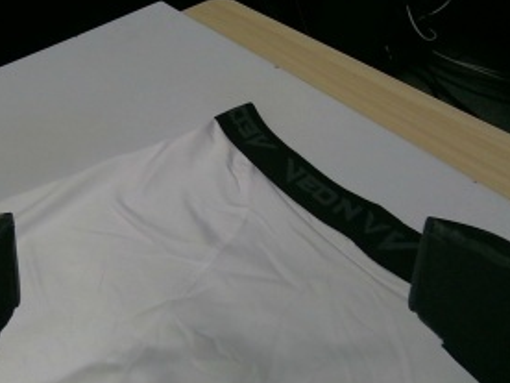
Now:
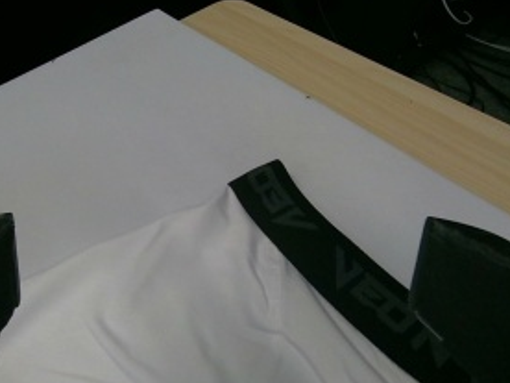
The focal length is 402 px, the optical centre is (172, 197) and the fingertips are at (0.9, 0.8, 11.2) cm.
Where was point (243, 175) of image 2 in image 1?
[225, 112]
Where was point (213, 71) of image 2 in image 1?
[205, 47]
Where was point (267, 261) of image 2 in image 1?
[240, 165]
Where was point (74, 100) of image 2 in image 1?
[92, 66]
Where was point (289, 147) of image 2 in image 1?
[260, 97]
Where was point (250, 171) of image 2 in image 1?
[230, 109]
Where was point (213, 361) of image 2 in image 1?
[200, 223]
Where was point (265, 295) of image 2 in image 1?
[238, 185]
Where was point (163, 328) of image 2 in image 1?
[166, 205]
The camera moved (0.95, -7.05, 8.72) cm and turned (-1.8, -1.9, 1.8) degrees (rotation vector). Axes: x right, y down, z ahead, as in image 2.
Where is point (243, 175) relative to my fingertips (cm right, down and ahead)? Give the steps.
Match in image 1: (225, 112)
Lens distortion: small
With the camera's turn undone = (225, 112) rotated by (1.8, 1.9, -1.8) degrees = (236, 96)
Disparity in y = 96 - 175 = -79 px
Pixels from centre = 96 - 197 = -101 px
Depth = (focal length * move down - pixels from centre * move ahead) / disparity = (402 * (-7.05) - (-101) * 8.72) / (-79) = (-2834.1 - (-880.72)) / (-79) = -1953.38 / (-79) = 24.7 cm
Right of the camera = (x - centre x) * depth / focal length = (243 - 172) * 24.7 / 402 = 4.4 cm
Down from the camera = (y - centre y) * depth / focal length = (175 - 197) * 24.7 / 402 = -1.4 cm
From the fingertips = (right, down, depth) - fingertips = (4.4, -1.4, 24.7) - (0.9, 0.8, 11.2) = (3.5, -2.2, 13.5) cm
Between the fingers? no
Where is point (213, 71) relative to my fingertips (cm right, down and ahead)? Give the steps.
Match in image 1: (205, 47)
Lens distortion: small
With the camera's turn undone = (205, 47) rotated by (1.8, 1.9, -1.8) degrees = (214, 31)
Disparity in y = 31 - 71 = -40 px
Pixels from centre = 31 - 197 = -166 px
Depth = (focal length * move down - pixels from centre * move ahead) / disparity = (402 * (-7.05) - (-166) * 8.72) / (-40) = (-2834.1 - (-1447.52)) / (-40) = -1386.58 / (-40) = 34.7 cm
Right of the camera = (x - centre x) * depth / focal length = (213 - 172) * 34.7 / 402 = 3.5 cm
Down from the camera = (y - centre y) * depth / focal length = (71 - 197) * 34.7 / 402 = -10.9 cm
From the fingertips = (right, down, depth) - fingertips = (3.5, -10.9, 34.7) - (0.9, 0.8, 11.2) = (2.6, -11.7, 23.5) cm
Between the fingers? no
